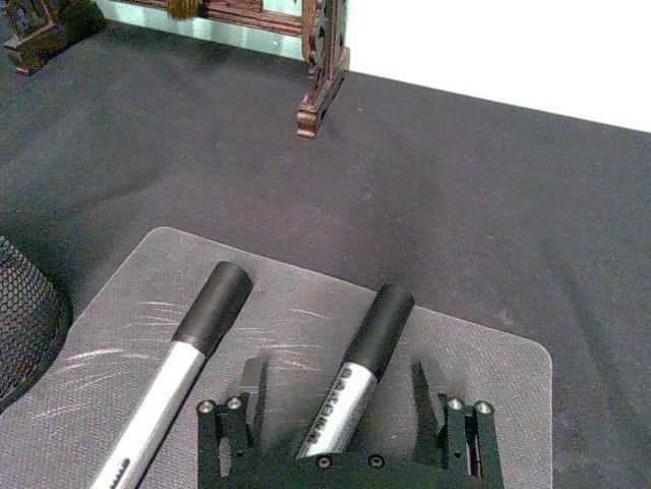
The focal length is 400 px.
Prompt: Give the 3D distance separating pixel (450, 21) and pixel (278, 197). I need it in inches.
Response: Roughly 7 inches

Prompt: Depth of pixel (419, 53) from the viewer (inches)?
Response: Roughly 13 inches

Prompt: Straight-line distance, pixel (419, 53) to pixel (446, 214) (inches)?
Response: Roughly 6 inches

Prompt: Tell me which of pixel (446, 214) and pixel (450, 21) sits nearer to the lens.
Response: Pixel (446, 214)

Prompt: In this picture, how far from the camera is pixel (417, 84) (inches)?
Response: Roughly 13 inches

